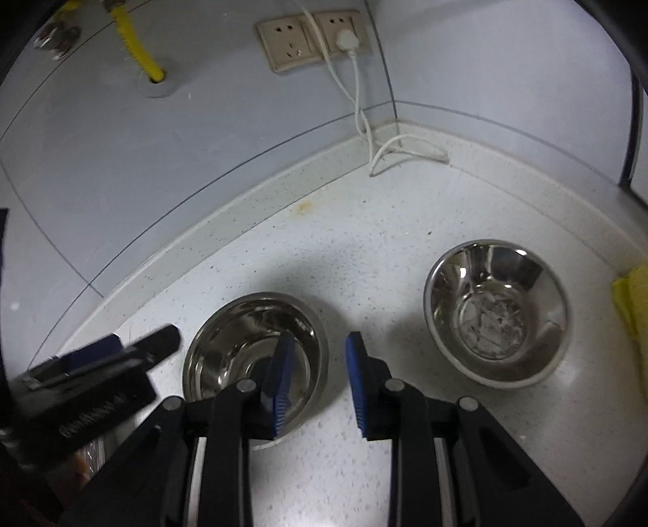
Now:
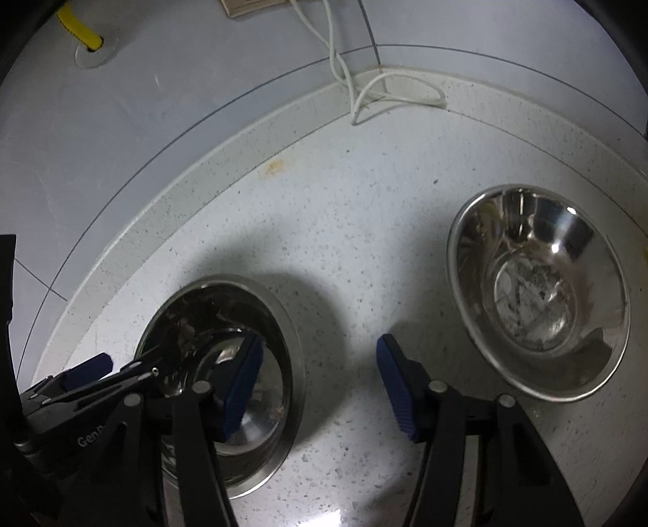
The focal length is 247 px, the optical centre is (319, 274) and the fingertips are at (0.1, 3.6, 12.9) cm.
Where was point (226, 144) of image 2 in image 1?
[265, 184]
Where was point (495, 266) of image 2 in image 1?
[463, 299]
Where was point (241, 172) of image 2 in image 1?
[275, 208]
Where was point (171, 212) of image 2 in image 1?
[214, 235]
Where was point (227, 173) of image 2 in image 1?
[264, 209]
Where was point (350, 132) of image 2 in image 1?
[367, 183]
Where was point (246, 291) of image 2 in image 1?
[291, 306]
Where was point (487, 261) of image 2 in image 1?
[456, 296]
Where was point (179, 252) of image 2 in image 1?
[220, 270]
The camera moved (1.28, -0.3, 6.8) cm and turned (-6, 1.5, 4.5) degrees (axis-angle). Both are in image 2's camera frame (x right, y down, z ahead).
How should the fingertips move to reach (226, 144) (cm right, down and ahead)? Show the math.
In image 1: (265, 184)
Lens distortion: too large to triangulate
Depth by eye ≈ 24.5 cm
Right of the camera ≈ -10.9 cm
Down from the camera ≈ -15.1 cm
Offset = (right, down, depth) - fingertips = (-10.9, -15.1, 24.5) - (0.1, 3.6, 12.9) = (-11.0, -18.7, 11.6) cm
Between the fingers? no
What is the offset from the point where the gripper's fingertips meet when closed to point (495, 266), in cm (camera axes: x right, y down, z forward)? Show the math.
In image 1: (463, 299)
Lens distortion: too large to triangulate
Depth by eye ≈ 12.4 cm
Right of the camera ≈ 10.8 cm
Down from the camera ≈ -0.5 cm
Offset = (right, down, depth) - fingertips = (10.8, -0.5, 12.4) - (0.1, 3.6, 12.9) = (10.7, -4.1, -0.5) cm
Between the fingers? no
